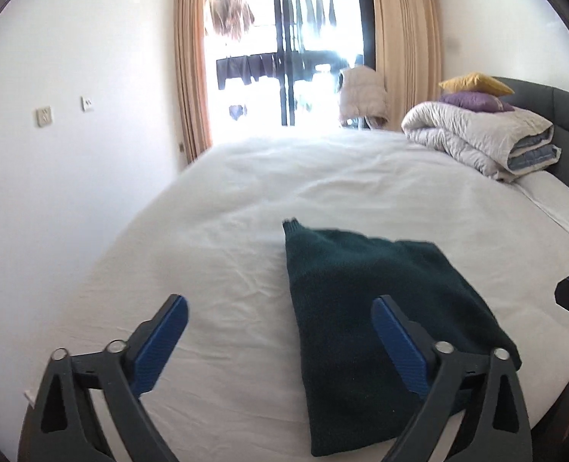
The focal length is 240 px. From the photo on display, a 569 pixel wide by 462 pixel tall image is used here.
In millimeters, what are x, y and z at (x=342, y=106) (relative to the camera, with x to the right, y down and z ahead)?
(543, -1157, 1943)

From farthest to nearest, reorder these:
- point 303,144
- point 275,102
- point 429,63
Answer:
point 275,102, point 429,63, point 303,144

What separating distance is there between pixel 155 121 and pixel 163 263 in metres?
1.718

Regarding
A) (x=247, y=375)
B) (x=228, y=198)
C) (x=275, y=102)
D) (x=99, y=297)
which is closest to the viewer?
(x=247, y=375)

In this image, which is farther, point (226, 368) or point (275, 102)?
point (275, 102)

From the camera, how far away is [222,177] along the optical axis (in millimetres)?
604

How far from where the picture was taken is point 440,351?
0.202 feet

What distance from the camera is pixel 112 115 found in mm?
1042

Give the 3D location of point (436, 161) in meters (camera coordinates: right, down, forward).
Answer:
(0.661, -0.304, 0.846)

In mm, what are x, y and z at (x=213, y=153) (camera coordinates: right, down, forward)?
(-272, -296, 847)

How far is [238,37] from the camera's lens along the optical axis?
1939 millimetres

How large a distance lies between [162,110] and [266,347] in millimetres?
2008

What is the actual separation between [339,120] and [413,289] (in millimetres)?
2130

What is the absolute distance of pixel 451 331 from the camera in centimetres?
19.3

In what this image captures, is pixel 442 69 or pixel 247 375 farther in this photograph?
pixel 442 69

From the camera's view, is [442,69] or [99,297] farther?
[442,69]

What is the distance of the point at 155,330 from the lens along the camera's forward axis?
0.241 feet

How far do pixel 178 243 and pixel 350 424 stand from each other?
0.337 metres

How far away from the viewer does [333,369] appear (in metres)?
0.179

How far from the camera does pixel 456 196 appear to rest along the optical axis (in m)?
0.532

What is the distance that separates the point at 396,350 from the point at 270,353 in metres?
0.152

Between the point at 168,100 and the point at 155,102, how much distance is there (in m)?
0.201

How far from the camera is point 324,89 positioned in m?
2.302
